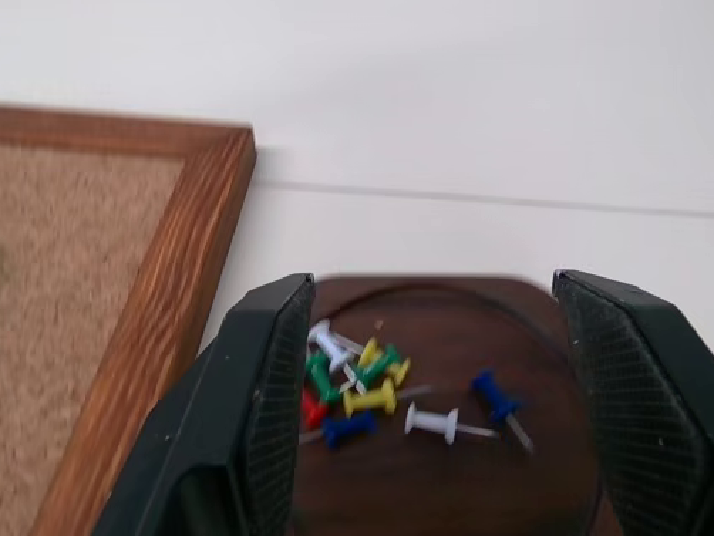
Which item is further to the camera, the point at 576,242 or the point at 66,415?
the point at 576,242

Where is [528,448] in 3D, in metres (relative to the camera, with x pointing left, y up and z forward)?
(-0.043, -0.046, 0.141)

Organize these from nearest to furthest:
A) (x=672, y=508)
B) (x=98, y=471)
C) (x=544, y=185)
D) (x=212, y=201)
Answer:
(x=672, y=508) < (x=98, y=471) < (x=212, y=201) < (x=544, y=185)

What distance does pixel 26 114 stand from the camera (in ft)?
0.674

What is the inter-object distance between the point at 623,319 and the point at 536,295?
9.6 centimetres

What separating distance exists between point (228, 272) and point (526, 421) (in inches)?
3.90

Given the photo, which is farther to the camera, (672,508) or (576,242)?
(576,242)

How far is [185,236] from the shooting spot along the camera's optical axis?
173 mm

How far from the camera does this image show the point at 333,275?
18.1 centimetres

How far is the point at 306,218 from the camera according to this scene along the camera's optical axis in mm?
194

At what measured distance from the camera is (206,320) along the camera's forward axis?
16.8cm

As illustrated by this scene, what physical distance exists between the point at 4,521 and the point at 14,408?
0.027 m

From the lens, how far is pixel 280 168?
0.207 metres

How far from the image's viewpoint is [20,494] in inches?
5.22

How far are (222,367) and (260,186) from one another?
139 mm

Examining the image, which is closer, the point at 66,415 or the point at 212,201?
the point at 66,415

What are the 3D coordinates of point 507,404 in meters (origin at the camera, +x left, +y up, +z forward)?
(-0.039, -0.035, 0.145)

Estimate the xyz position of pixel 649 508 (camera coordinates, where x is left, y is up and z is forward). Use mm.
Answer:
(-37, -30, 69)

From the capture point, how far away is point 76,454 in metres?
0.136

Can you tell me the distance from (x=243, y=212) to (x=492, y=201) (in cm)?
9.0

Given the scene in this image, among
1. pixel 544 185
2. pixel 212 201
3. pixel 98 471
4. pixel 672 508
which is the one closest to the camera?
pixel 672 508

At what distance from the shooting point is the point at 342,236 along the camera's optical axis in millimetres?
190

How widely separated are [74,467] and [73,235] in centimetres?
7.4
